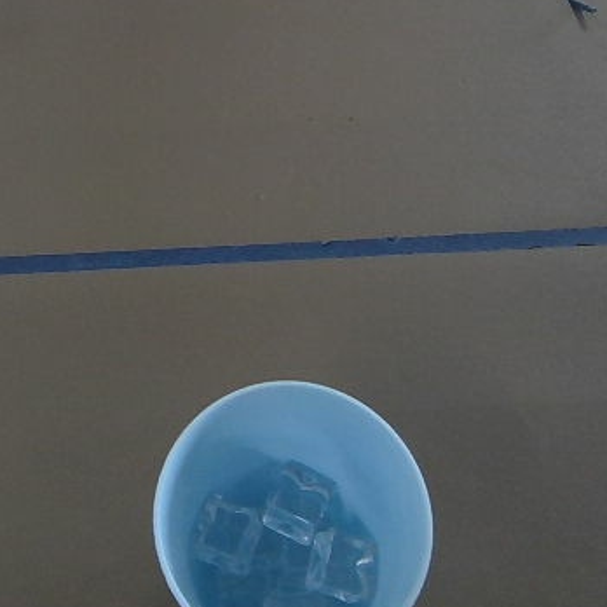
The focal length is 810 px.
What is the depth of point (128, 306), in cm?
36.0
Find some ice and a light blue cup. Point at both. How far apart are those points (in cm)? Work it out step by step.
Ice: at (300, 496), depth ≈ 28.1 cm
Light blue cup: at (281, 419), depth ≈ 26.1 cm
Gap in the image plane ≈ 3.3 cm
Depth gap = 28.1 - 26.1 = 2.0 cm
Distance = √(gap in the image plane² + depth gap²) = √(3.3² + 2.0²) = 3.9 cm
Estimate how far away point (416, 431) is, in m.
0.324
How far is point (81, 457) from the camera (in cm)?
32.0
